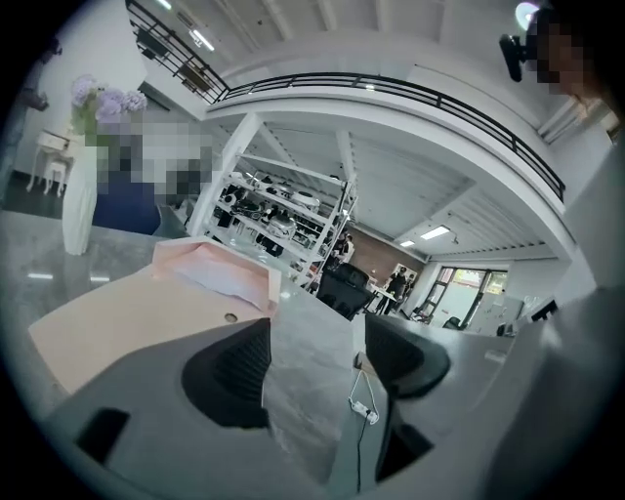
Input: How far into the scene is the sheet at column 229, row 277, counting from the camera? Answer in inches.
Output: 15.2 inches or so.
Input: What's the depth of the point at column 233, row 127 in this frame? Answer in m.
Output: Looks like 2.954 metres.
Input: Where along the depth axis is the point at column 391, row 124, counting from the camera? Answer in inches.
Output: It's about 47.1 inches away.
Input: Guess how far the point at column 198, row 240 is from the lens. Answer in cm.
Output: It's about 39.5 centimetres away.
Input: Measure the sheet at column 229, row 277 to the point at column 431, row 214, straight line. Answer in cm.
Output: Looks like 371.6 centimetres.
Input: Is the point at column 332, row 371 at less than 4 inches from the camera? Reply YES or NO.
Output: NO.
